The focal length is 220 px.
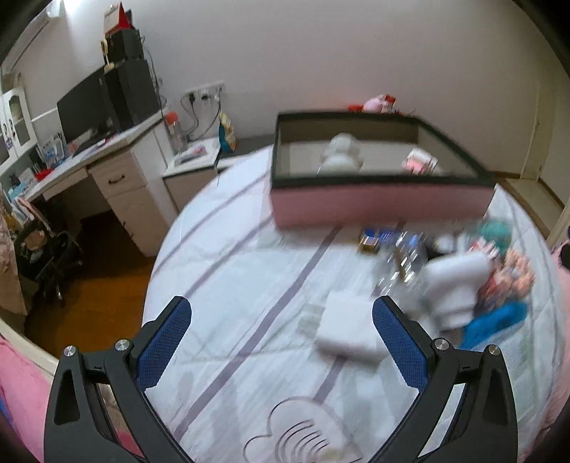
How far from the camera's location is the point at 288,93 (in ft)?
3.629

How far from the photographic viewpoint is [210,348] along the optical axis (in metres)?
0.136

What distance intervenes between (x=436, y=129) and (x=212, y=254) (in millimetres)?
399

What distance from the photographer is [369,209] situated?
202 mm

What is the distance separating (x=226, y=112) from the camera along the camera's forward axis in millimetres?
1159

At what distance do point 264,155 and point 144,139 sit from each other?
839mm

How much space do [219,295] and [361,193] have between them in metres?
0.152

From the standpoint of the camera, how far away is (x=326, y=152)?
0.238 m

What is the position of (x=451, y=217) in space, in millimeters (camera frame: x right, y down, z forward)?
(206, -20, 203)

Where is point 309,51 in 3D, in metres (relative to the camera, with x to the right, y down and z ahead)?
(0.170, -1.045, 0.921)

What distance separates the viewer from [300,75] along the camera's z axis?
1.033 metres

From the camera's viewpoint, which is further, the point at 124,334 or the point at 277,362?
the point at 124,334

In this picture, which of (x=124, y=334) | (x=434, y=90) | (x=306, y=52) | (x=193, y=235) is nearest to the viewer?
(x=193, y=235)

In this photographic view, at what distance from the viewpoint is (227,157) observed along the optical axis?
108.3 cm

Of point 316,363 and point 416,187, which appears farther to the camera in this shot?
point 416,187

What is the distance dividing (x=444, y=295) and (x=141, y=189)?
1101 millimetres

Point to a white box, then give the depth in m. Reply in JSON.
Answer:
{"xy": [347, 329], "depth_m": 0.124}

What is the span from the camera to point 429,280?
0.406 ft
